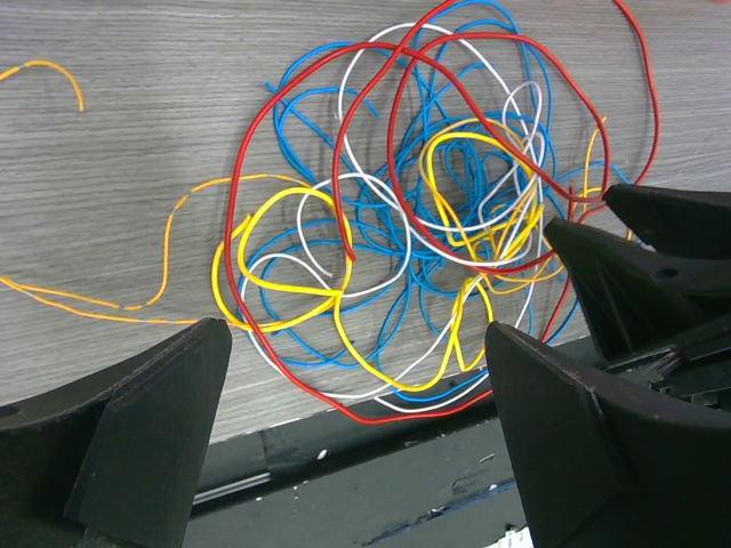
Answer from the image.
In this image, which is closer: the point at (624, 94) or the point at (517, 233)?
the point at (517, 233)
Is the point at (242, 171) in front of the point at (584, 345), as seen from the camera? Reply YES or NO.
YES
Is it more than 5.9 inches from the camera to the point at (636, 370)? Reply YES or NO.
YES
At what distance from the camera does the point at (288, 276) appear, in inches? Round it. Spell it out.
ten inches
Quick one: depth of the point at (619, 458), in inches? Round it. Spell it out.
three inches
